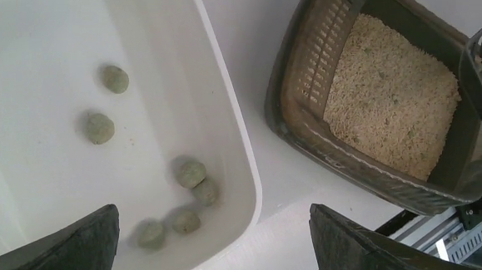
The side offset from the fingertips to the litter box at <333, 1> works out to 146 mm right.
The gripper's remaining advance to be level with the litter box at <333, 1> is 333 mm.
